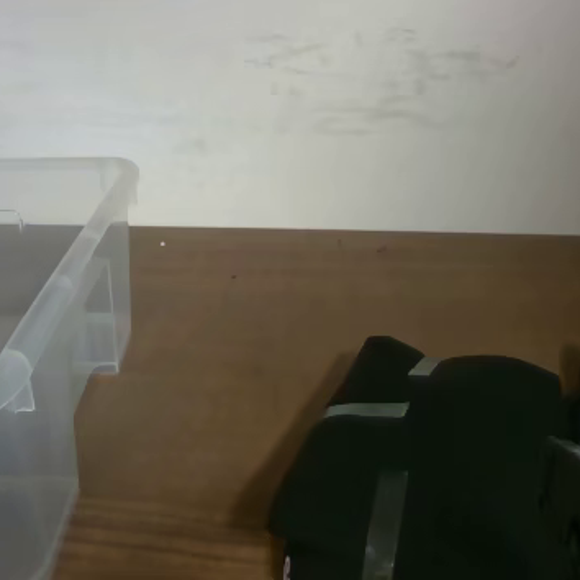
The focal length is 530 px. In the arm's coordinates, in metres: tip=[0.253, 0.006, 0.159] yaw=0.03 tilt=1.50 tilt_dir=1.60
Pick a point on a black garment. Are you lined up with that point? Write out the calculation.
Black garment: at (459, 449)
Spot straight below the gripper: below the picture
Offset right in the picture ≈ 0.107 m
Offset up in the picture ≈ 0.123 m
Picture right, in the arm's axes = (cos(yaw), sin(yaw)) = (cos(0.03), sin(0.03)) = (1.000, 0.030)
Picture up, in the arm's axes = (-sin(yaw), cos(yaw)) = (-0.030, 1.000)
Move = offset right × picture right + offset up × picture up = 0.107 × (1.000, 0.030) + 0.123 × (-0.030, 1.000) = (0.103, 0.126) m
New position = tip + move = (0.253, 0.006) + (0.103, 0.126) = (0.356, 0.132) m
Distance to move = √(0.103² + 0.126²) = 0.163 m
Lined up (within 0.02 m)? 0.163 ≥ 0.02, so no
